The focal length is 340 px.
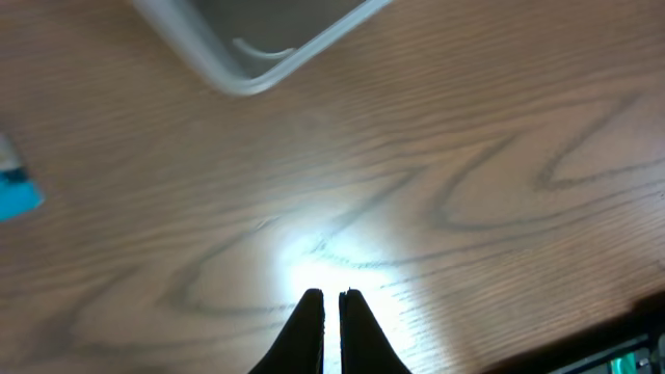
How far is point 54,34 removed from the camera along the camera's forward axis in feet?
0.684

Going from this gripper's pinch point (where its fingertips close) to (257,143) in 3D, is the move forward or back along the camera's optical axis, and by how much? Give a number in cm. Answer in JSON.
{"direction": "forward", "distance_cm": 14.4}

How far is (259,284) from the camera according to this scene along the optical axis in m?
0.259

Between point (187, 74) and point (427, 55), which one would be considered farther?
point (427, 55)

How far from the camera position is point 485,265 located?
28.6 centimetres

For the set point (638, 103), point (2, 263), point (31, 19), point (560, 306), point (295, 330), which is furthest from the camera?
point (560, 306)

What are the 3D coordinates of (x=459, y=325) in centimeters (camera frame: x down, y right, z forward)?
(12.1, 10.9, 29.4)

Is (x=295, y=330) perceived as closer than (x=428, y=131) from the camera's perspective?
Yes

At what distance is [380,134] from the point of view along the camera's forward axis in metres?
0.251

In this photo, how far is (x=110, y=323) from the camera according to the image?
24.7 cm

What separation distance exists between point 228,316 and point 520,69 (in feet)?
0.970

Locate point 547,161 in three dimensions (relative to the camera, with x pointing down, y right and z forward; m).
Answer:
(-0.021, 0.175, 0.277)

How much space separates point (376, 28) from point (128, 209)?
0.215 m

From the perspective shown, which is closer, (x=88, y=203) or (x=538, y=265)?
(x=88, y=203)

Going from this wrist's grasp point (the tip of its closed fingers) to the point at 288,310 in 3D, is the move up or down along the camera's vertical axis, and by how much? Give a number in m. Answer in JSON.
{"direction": "down", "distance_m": 0.063}

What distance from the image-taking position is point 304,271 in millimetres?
263

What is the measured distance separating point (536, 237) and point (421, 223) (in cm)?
10.7

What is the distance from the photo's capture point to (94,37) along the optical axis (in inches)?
8.34

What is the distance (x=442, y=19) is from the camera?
0.242 metres

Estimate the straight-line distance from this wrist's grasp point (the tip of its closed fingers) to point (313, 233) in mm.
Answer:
163

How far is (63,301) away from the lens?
239 millimetres

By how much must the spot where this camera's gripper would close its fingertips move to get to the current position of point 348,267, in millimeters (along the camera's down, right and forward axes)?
(30, 12, 172)

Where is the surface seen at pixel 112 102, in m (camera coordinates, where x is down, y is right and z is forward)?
(-0.056, -0.146, 0.220)

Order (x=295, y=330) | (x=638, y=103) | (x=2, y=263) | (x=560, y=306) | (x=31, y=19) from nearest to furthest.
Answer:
(x=295, y=330)
(x=31, y=19)
(x=2, y=263)
(x=638, y=103)
(x=560, y=306)

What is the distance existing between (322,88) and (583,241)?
0.868 ft

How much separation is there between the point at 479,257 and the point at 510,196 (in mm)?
56

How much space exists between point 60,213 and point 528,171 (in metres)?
0.351
